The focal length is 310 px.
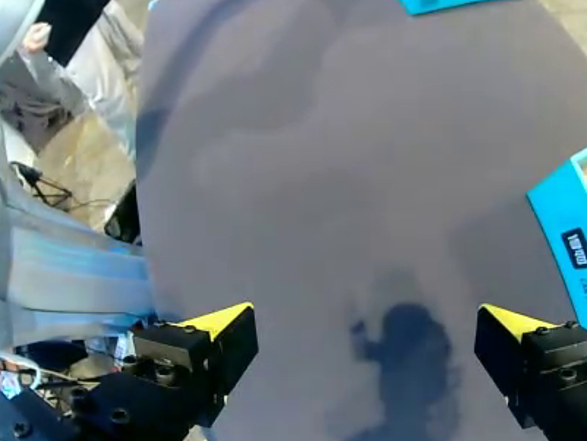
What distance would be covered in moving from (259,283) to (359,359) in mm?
182

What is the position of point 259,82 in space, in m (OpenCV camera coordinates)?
(-0.074, -0.255, 0.542)

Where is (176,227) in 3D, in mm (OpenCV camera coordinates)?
(-214, 16, 531)

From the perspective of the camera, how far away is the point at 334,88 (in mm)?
490

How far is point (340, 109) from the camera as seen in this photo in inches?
18.81

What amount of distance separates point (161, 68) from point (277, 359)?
0.689 meters

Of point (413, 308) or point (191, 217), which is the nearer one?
point (413, 308)

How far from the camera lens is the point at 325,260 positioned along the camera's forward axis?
0.436m

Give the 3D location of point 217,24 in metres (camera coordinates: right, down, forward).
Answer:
(-0.216, -0.466, 0.634)

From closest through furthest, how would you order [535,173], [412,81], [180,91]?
[535,173] → [412,81] → [180,91]

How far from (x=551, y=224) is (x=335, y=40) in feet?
1.626

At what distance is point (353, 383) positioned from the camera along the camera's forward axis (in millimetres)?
389

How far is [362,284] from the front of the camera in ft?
1.355

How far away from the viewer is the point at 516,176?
0.367 m

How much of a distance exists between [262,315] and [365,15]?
1.917 feet

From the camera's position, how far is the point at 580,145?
1.092 feet

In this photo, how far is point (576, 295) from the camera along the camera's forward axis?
28.7 cm

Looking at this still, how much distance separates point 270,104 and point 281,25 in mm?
211

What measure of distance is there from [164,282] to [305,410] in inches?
12.50

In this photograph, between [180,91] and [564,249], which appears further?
[180,91]

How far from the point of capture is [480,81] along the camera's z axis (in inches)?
16.18

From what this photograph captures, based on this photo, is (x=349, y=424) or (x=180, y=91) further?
(x=180, y=91)

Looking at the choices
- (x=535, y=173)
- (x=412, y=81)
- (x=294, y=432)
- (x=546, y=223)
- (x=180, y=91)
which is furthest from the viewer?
(x=180, y=91)
